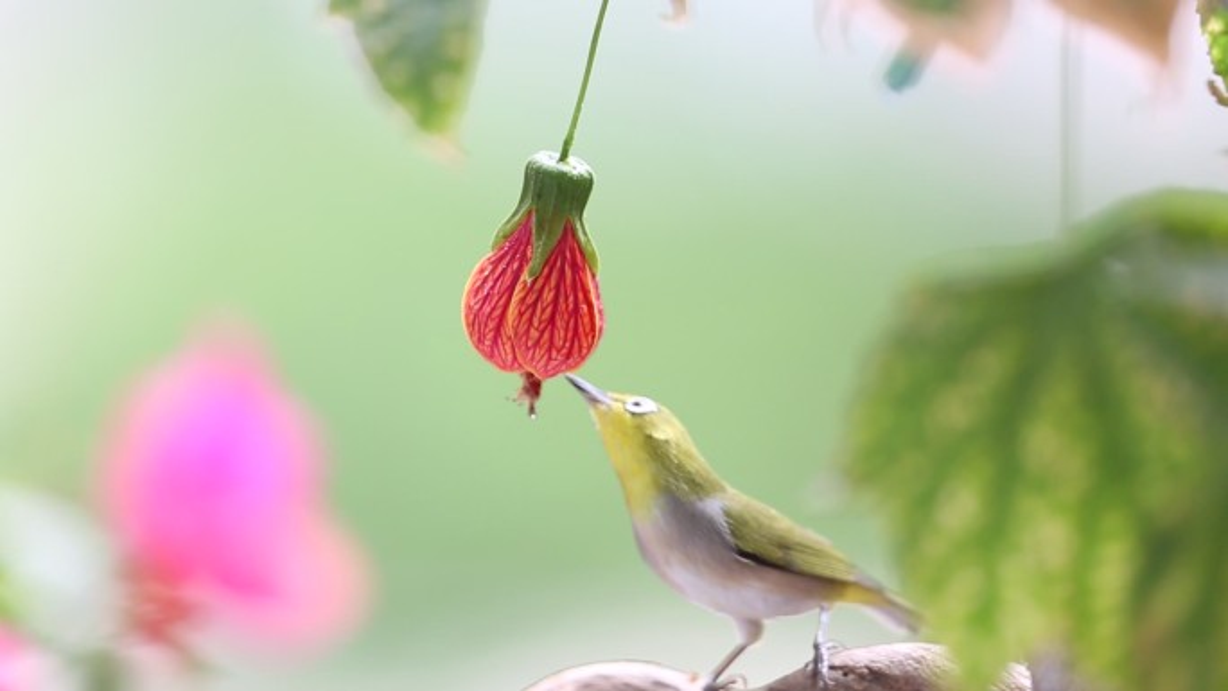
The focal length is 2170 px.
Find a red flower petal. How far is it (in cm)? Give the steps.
Position in the image: (496, 297)
Endpoints: (483, 356), (528, 214)
Apparent span = √((528 − 483)² + (356 − 214)²) = 149 px
True span ≈ 3.5 cm
Depth = focal length × true span ÷ apparent span = 2170 × 3.5 ÷ 149 = 51.0 cm
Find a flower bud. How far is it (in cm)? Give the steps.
Position in the image: (539, 280)
Endpoints: (519, 399), (557, 157)
Apparent span = √((557 − 519)² + (399 − 157)²) = 245 px
True span ≈ 5.7 cm
Depth = focal length × true span ÷ apparent span = 2170 × 5.7 ÷ 245 = 50.5 cm
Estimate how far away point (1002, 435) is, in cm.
36.4
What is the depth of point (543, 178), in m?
0.514
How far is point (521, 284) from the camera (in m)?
0.503
